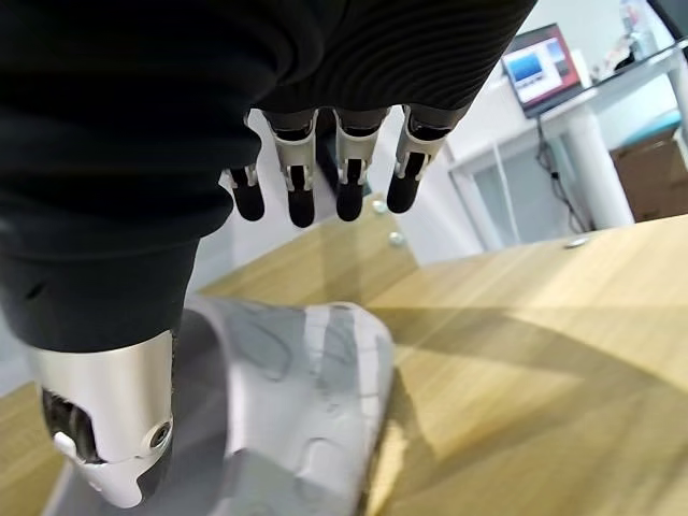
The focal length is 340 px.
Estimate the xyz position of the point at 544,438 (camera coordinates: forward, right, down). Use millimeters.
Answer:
(92, 59, 44)

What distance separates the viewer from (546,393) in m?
0.106

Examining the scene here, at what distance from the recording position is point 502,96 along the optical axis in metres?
1.014

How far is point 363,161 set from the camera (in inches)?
5.83

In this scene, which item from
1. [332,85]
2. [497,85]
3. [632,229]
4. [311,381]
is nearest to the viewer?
[332,85]

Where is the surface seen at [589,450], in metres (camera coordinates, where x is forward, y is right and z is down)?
(0.082, 0.064, 0.043)

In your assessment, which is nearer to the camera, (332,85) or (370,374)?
(332,85)

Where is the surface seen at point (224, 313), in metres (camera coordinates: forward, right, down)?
(0.123, -0.038, 0.014)

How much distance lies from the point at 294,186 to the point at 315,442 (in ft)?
0.338

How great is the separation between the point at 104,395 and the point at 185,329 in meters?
0.085

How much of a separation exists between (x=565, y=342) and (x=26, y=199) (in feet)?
0.497

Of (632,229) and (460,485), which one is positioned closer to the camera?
(460,485)

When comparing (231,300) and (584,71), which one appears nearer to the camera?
(231,300)

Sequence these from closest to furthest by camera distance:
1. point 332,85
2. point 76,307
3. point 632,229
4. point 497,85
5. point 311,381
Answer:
point 76,307, point 332,85, point 311,381, point 632,229, point 497,85

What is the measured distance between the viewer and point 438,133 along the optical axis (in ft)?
0.395

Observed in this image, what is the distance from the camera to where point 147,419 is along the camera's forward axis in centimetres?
7.0

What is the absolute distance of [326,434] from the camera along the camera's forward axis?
0.354 ft

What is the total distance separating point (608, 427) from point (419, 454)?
0.172 ft

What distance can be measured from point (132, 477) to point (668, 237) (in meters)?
0.216

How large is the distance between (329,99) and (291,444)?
95 millimetres

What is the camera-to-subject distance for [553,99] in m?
1.022

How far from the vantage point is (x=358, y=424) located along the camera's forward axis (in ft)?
0.389

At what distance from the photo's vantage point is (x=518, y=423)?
10.1 cm
